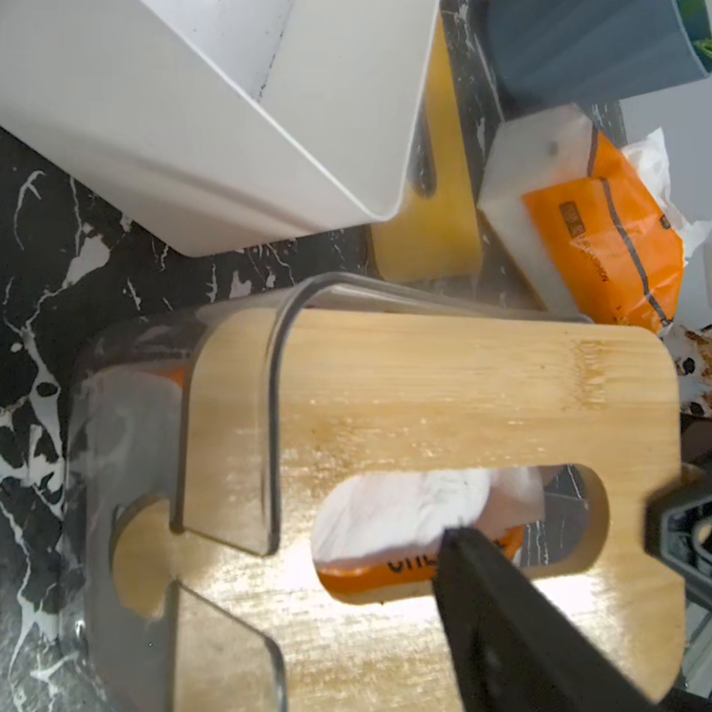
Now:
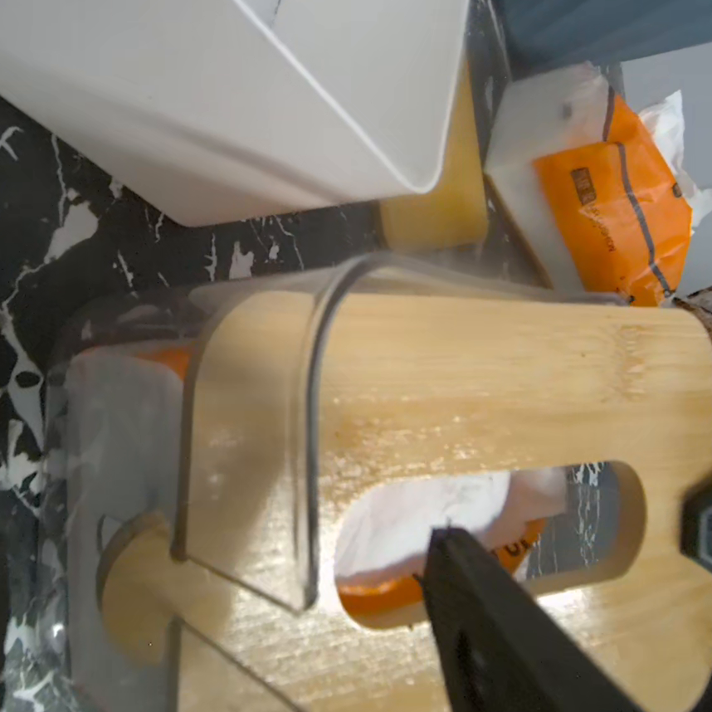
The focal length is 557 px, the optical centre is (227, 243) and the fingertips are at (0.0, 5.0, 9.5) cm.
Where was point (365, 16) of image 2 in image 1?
[343, 70]
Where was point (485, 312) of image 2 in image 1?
[446, 327]
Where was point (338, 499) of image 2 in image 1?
[316, 488]
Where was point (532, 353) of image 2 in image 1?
[493, 364]
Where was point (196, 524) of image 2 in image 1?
[190, 502]
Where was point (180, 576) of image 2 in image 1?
[178, 545]
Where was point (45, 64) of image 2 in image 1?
[63, 118]
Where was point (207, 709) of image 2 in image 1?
[196, 651]
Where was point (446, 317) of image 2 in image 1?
[410, 331]
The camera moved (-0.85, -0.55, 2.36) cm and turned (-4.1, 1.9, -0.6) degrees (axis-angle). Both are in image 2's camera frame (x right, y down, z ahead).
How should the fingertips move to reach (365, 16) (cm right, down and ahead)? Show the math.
Match in image 1: (343, 70)
Lens distortion: small
With the camera's turn undone = (343, 70) rotated by (4.1, -1.9, 0.6) degrees = (329, 28)
Disparity in x = 329 - 365 = -36 px
Pixels from centre = 329 - 227 = 102 px
Depth = (focal length * move right - pixels from centre * move ahead) / disparity = (557 * (-0.85) - 102 * 2.36) / (-36) = (-473.45 - 240.72) / (-36) = -714.17 / (-36) = 19.8 cm
Right of the camera ~ 4.9 cm
Down from the camera ~ -7.6 cm
Offset = (right, down, depth) - fingertips = (4.9, -7.6, 19.8) - (0.0, 5.0, 9.5) = (4.9, -12.6, 10.3) cm
Is that point where the fingertips would close? no
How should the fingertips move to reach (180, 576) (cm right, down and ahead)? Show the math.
Match in image 1: (178, 545)
Lens distortion: small
With the camera's turn undone = (178, 545) rotated by (4.1, -1.9, 0.6) degrees = (159, 496)
Disparity in y = 496 - 576 = -80 px
Pixels from centre = 496 - 243 = 253 px
Depth = (focal length * move down - pixels from centre * move ahead) / disparity = (557 * (-0.55) - 253 * 2.36) / (-80) = (-306.35 - 597.08) / (-80) = -903.43 / (-80) = 11.3 cm
Right of the camera ~ -1.0 cm
Down from the camera ~ 6.3 cm
Offset = (right, down, depth) - fingertips = (-1.0, 6.3, 11.3) - (0.0, 5.0, 9.5) = (-1.0, 1.3, 1.8) cm
Is that point where the fingertips would close? no
